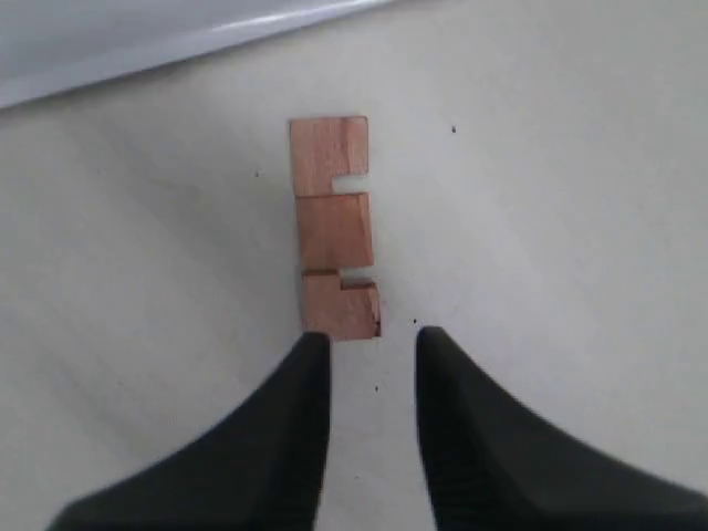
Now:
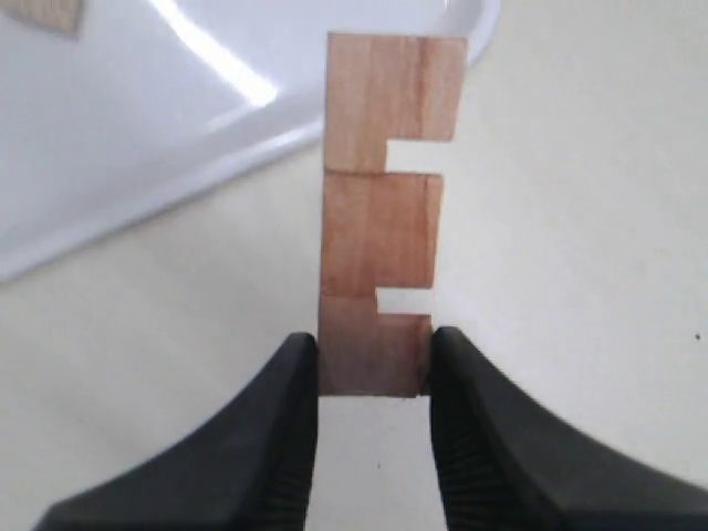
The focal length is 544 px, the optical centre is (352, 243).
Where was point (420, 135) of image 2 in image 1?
moved
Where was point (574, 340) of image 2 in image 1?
[612, 294]
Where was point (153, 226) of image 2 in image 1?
[146, 90]
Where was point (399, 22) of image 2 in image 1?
out of view
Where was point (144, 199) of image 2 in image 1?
[138, 54]
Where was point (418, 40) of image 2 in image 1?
moved
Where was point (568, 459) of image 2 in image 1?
on the gripper
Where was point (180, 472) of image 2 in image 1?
on the gripper
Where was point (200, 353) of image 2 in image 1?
[189, 251]
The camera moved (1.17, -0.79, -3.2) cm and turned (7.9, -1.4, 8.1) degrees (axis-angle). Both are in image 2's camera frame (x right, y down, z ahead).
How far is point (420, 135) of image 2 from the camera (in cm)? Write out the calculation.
Same point in image 1: it moved, so can't triangulate
Depth ≈ 11.1 cm
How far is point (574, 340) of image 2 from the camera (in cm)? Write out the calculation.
Same point in image 1: (612, 294)
Lens distortion: small
Without the rotation = (612, 294) rotated by (-7.9, 1.4, -8.1) degrees = (644, 332)
Shift in x = 644 - 574 = 70 px
Pixels from centre = 644 - 352 = 292 px
Depth = (focal length × move right - pixels from centre × move ahead) / shift = (544 × 1.17 - 292 × (-3.2)) / 70 = (636.48 - (-934.4)) / 70 = 1570.88 / 70 = 22.4 cm
